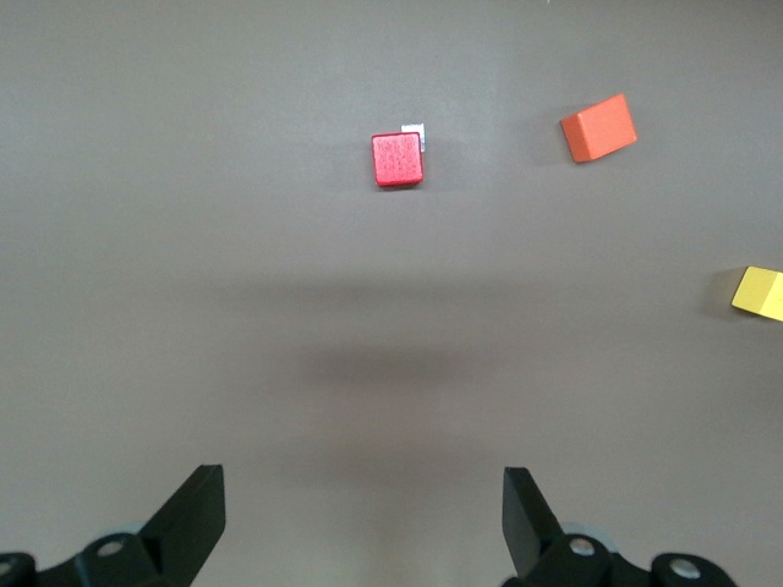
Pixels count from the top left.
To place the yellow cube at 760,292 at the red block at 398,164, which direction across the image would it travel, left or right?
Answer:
Left.
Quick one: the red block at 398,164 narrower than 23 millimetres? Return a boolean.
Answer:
False
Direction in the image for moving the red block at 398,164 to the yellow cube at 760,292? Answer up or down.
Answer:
Down.
